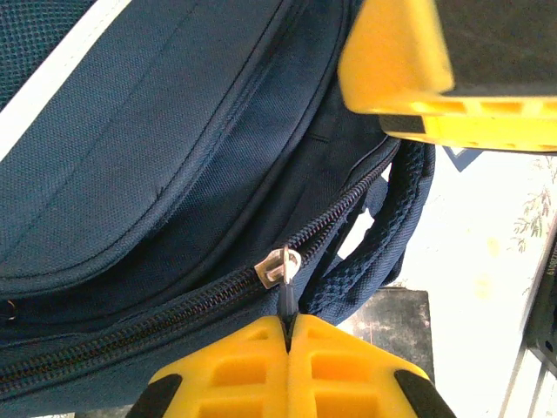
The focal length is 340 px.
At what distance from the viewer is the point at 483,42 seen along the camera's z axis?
0.192 ft

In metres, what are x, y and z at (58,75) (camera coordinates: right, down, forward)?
(-0.074, -0.045, 0.112)

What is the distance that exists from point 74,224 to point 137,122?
3.9 cm

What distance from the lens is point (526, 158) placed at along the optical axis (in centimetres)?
34.5

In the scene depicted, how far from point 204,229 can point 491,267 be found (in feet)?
0.875

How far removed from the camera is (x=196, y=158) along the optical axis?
0.124 metres

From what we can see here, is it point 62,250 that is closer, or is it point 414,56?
point 414,56

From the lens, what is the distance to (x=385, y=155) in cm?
13.8

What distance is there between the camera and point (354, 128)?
0.150m

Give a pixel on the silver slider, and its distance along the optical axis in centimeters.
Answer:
(277, 266), 9.6 centimeters

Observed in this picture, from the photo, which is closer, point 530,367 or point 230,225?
point 230,225

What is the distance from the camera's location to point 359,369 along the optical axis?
69 millimetres

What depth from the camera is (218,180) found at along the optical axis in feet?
0.456

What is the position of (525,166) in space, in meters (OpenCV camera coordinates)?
(0.249, -0.044, 0.342)

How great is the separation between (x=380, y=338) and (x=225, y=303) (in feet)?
0.481

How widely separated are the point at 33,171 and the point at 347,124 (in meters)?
0.120

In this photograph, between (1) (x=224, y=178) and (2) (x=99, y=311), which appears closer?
(2) (x=99, y=311)

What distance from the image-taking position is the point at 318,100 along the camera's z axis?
160 millimetres
